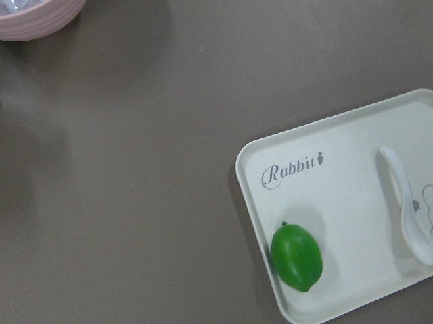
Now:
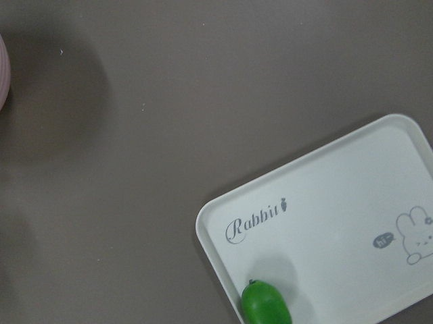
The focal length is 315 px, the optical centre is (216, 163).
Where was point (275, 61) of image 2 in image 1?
[323, 32]
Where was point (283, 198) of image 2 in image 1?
[320, 152]
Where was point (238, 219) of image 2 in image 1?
[275, 166]
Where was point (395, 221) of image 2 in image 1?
[421, 191]
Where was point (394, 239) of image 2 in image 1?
[419, 208]
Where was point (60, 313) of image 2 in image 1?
[79, 234]
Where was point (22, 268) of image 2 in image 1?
[49, 181]
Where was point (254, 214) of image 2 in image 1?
[291, 164]
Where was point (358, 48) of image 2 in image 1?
[394, 36]
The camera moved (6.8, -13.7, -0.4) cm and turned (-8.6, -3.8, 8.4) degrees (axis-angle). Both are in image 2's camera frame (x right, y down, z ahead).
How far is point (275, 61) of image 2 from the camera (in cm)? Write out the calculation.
Match in image 1: (323, 32)
Lens distortion: small
Corrected for the turn = (323, 32) rotated by (8.6, 3.8, -8.4) degrees = (331, -50)
Parallax in y = -50 - 61 = -111 px
Pixels from centre = -50 - 163 = -213 px
Depth = (focal length * move down - pixels from centre * move ahead) / parallax = (315 * (-13.7) - (-213) * (-0.4)) / (-111) = (-4315.5 - 85.2) / (-111) = -4400.7 / (-111) = 39.6 cm
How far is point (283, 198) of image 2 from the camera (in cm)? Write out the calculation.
Match in image 1: (320, 152)
Lens distortion: small
Corrected for the turn = (320, 152) rotated by (8.6, 3.8, -8.4) degrees = (340, 86)
Parallax in y = 86 - 198 = -112 px
Pixels from centre = 86 - 163 = -77 px
Depth = (focal length * move down - pixels from centre * move ahead) / parallax = (315 * (-13.7) - (-77) * (-0.4)) / (-112) = (-4315.5 - 30.8) / (-112) = -4346.3 / (-112) = 38.8 cm
